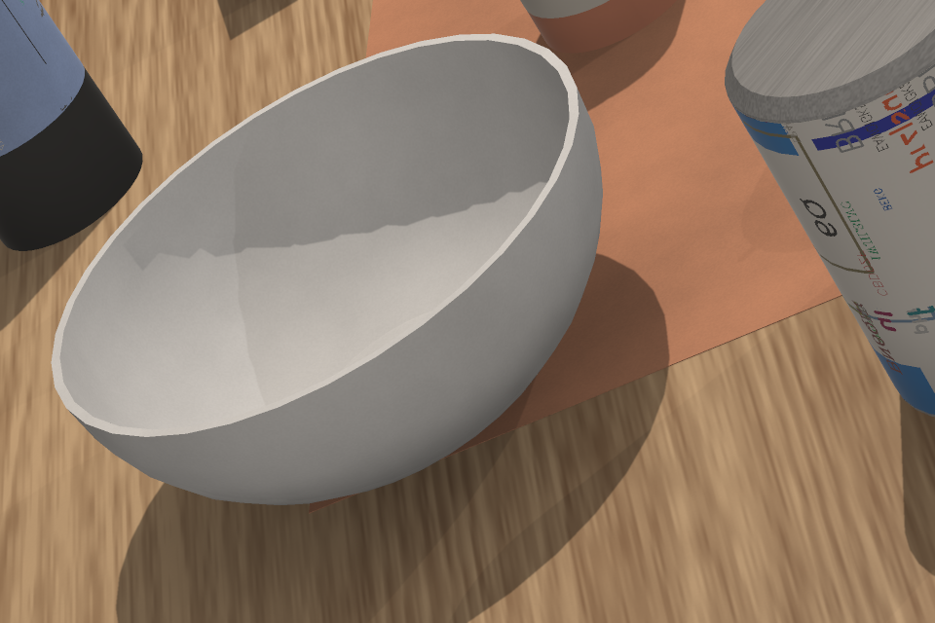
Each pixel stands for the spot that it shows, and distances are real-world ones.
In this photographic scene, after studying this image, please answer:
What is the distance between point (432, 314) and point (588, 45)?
24.2cm

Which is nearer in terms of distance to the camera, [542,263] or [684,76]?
[542,263]

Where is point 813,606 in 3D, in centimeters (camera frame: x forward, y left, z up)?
(93.3, -8.7, -7.5)

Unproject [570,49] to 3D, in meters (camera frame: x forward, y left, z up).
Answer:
(1.228, -0.034, 0.087)

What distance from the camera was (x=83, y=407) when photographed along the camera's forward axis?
107.6cm

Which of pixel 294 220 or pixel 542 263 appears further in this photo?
pixel 294 220

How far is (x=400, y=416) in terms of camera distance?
1.015m

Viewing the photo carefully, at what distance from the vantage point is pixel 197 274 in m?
1.150

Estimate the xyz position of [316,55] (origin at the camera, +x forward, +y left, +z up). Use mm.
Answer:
(1326, 54, 92)

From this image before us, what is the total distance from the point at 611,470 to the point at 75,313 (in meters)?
0.185

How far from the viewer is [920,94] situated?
2.944 feet

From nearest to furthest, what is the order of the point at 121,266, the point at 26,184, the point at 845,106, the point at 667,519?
the point at 845,106 < the point at 667,519 < the point at 121,266 < the point at 26,184

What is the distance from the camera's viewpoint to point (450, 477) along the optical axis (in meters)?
1.065

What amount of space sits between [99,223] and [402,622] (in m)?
0.331

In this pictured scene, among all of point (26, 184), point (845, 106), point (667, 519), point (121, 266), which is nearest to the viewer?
point (845, 106)

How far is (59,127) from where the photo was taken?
129.6 centimetres

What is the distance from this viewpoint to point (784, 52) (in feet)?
3.038

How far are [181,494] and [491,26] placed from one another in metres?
0.229

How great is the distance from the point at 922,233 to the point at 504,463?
0.601 feet

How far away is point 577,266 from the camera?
1040 mm

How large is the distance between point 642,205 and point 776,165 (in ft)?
0.665

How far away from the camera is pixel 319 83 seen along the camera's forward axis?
1.148 metres
